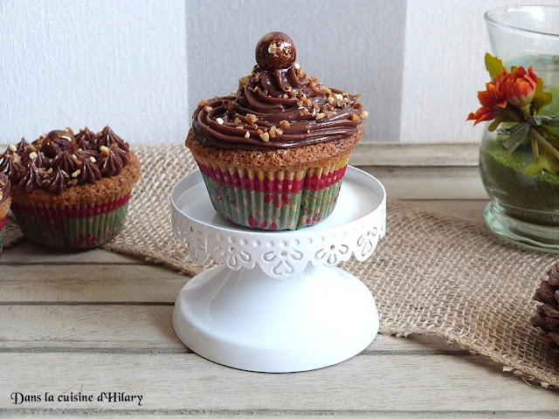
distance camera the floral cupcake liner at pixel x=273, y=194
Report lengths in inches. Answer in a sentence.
The camera sees the floral cupcake liner at pixel x=273, y=194 at a depth of 17.9 in.
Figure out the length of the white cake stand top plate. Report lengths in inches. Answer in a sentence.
The true length of the white cake stand top plate, not its pixel size, is 3.6 in.
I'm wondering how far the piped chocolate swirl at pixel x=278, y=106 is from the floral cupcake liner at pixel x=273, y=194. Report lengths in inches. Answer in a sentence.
distance from the floral cupcake liner at pixel x=273, y=194 to the piped chocolate swirl at pixel x=278, y=106 is roughly 1.5 in
